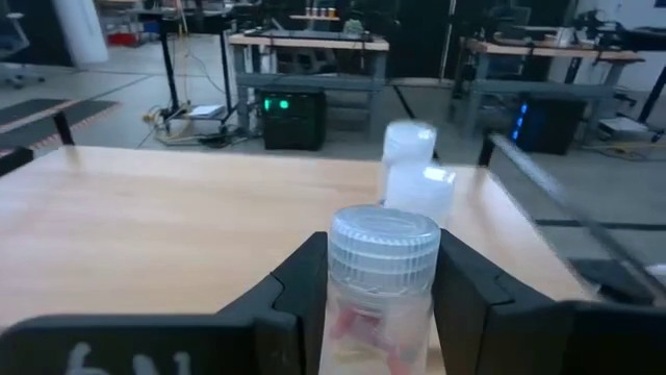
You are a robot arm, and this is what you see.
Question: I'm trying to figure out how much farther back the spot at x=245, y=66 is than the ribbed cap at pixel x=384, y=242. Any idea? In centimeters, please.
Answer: approximately 278 centimeters

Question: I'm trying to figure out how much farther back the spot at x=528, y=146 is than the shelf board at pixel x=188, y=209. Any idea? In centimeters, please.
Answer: approximately 280 centimeters

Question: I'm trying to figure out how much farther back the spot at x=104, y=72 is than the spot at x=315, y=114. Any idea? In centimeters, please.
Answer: approximately 188 centimeters

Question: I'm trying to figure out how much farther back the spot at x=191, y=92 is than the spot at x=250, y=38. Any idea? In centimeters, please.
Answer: approximately 110 centimeters

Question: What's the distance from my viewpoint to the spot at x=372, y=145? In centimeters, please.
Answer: approximately 307 centimeters

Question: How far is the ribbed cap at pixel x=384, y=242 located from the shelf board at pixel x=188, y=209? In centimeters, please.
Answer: approximately 20 centimeters

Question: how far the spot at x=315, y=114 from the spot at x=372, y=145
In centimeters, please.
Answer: approximately 62 centimeters

